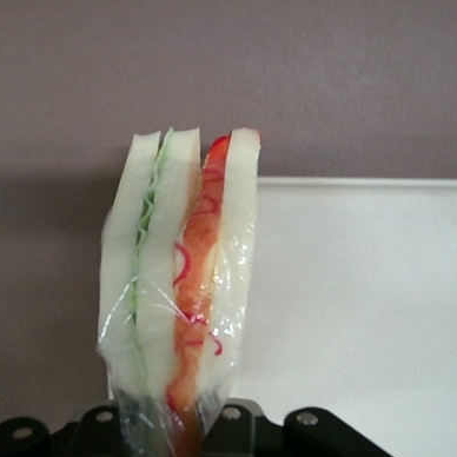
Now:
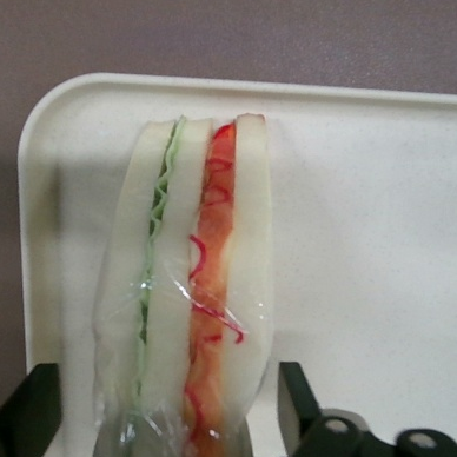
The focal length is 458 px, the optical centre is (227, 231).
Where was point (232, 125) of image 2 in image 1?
moved
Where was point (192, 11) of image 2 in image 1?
[234, 121]
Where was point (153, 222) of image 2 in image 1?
moved
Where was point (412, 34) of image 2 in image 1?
[406, 131]
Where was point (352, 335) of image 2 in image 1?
[370, 366]
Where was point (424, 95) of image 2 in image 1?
[418, 178]
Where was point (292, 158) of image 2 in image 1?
[317, 230]
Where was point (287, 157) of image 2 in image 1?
[313, 230]
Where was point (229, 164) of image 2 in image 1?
moved
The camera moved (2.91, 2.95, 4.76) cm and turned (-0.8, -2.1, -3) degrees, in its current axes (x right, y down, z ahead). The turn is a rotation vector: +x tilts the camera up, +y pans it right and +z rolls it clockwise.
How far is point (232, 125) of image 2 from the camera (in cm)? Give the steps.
Match in image 1: it moved, so can't triangulate
Depth ~ 18.0 cm
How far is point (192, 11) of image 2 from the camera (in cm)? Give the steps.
Match in image 1: (234, 121)
Lens distortion: small
Without the rotation = (234, 121) rotated by (0.8, 2.1, 3) degrees = (257, 115)
Shift in y = 115 - 11 = 104 px
Pixels from centre = 115 - 231 = -116 px
Depth = (focal length * move down - pixels from centre * move ahead) / shift = (458 * 2.95 - (-116) * 4.76) / 104 = (1351.1 - (-552.16)) / 104 = 1903.26 / 104 = 18.3 cm
